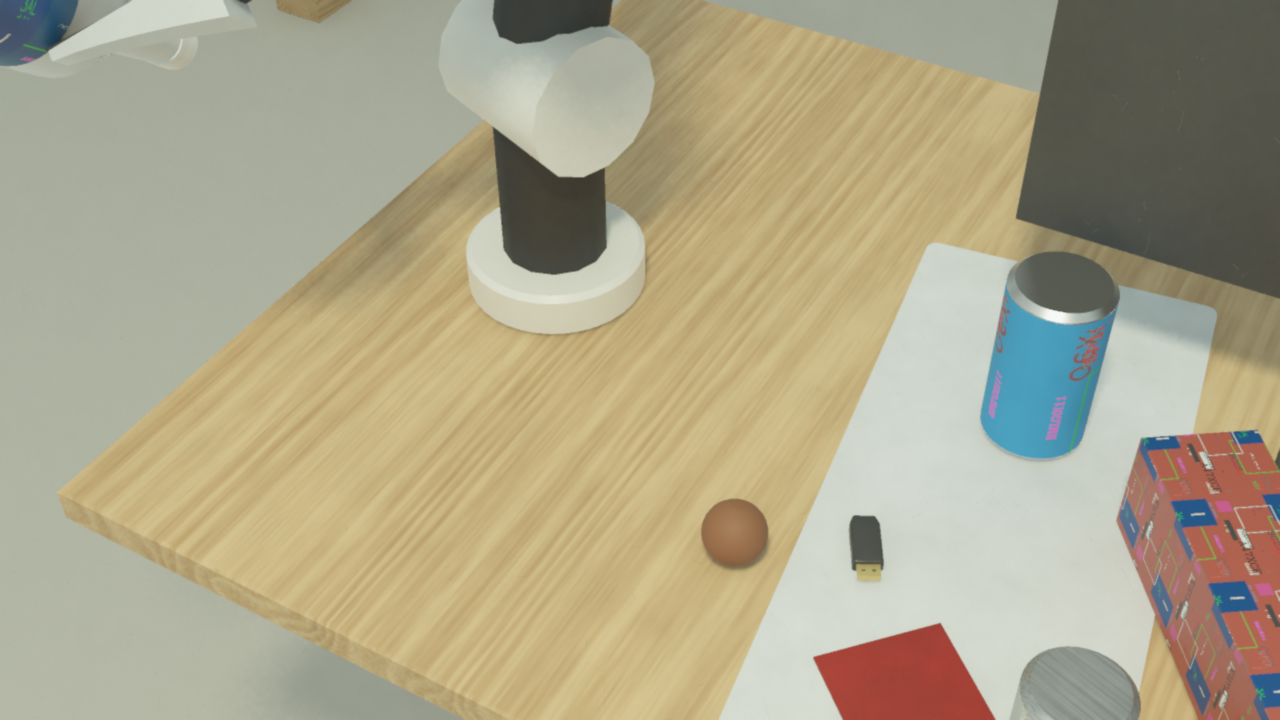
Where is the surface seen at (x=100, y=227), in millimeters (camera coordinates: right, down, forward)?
(-862, -212, 2454)

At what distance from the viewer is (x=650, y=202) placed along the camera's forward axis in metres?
1.179

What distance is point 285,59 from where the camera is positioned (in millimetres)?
2822

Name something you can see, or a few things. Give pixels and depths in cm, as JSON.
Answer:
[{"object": "can", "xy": [1048, 354], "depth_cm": 90.8}]

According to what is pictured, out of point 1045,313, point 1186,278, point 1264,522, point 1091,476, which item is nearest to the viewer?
point 1264,522

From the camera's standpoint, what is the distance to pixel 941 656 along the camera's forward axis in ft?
2.816

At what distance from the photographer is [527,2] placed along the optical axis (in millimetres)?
931

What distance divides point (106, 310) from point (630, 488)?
1.568m

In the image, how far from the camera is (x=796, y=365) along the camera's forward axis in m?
1.042

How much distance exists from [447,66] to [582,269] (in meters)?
0.168

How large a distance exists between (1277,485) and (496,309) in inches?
20.15

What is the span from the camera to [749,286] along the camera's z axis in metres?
1.104

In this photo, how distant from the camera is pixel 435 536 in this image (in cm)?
93.3

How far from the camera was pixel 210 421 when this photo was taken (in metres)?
1.007

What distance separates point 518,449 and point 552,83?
0.233m

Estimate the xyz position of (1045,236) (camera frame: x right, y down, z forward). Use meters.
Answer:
(0.302, -0.092, 1.144)

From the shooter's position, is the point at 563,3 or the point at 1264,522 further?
the point at 563,3

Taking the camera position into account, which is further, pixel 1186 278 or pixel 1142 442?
pixel 1186 278
